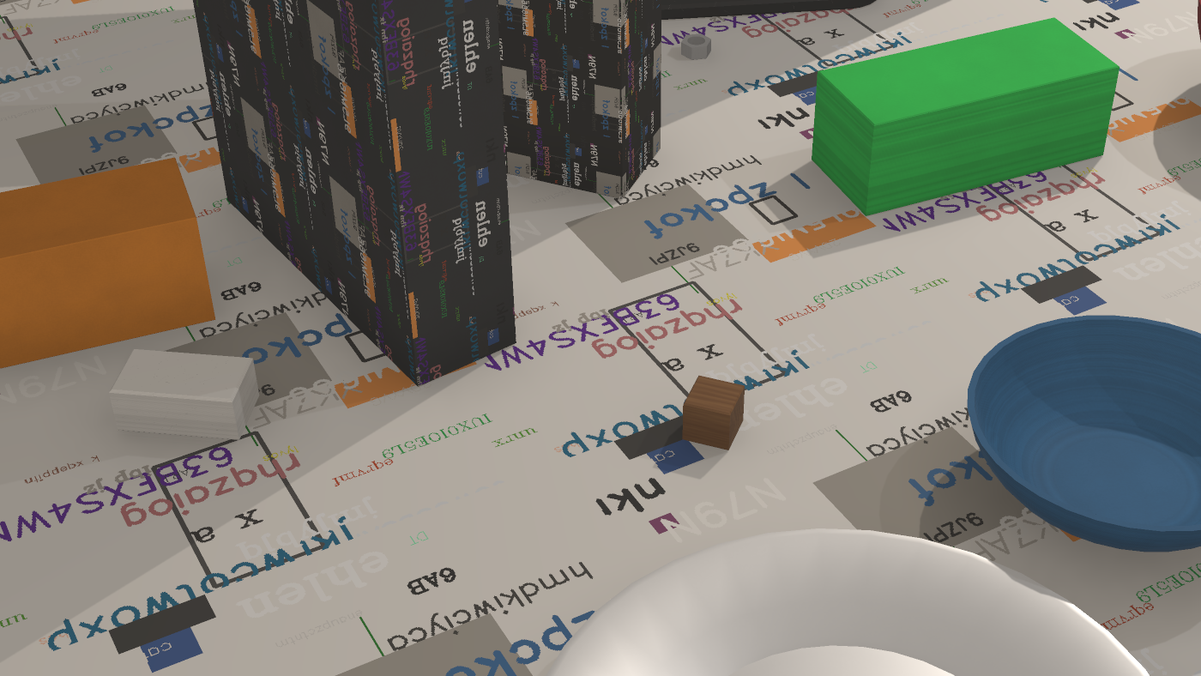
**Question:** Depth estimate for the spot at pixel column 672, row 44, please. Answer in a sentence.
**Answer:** The camera is 1075 mm from the spot at pixel column 672, row 44.

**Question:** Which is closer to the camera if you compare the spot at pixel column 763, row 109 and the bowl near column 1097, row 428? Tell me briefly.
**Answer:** Looks like the bowl near column 1097, row 428.

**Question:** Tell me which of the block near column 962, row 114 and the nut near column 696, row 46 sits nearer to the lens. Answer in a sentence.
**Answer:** The nearer one is the block.

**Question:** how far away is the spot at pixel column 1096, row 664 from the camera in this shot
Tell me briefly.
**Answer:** Depth: 661 mm.

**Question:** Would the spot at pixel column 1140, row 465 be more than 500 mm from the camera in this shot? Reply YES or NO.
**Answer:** YES

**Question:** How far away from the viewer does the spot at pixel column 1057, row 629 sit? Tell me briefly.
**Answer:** About 675 mm from the camera.

